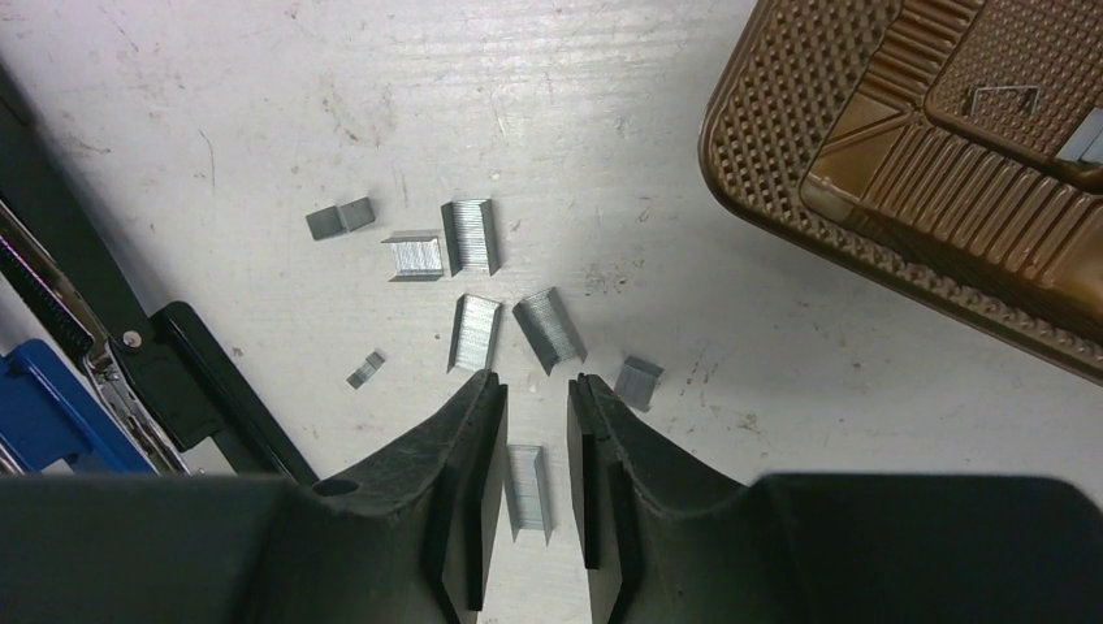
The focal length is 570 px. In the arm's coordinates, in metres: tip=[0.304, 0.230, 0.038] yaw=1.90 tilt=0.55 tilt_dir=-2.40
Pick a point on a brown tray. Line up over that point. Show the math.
Brown tray: at (890, 163)
Where the gripper would land: (559, 337)
Error right in the picture ≈ 0.080 m
Error up in the picture ≈ 0.056 m
Picture right, in the arm's axes = (cos(yaw), sin(yaw)) = (cos(1.90), sin(1.90)) = (-0.323, 0.946)
Picture up, in the arm's axes = (-sin(yaw), cos(yaw)) = (-0.946, -0.323)
Move = error right * picture right + error up * picture up = 0.080 * (-0.323, 0.946) + 0.056 * (-0.946, -0.323) = (-0.079, 0.058) m
New position = tip + move = (0.304, 0.230) + (-0.079, 0.058) = (0.225, 0.288) m
Distance to move = sqrt((-0.079)^2 + 0.058^2) = 0.098 m
Lined up already (within 0.02 m)? 0.098 >= 0.02, so no
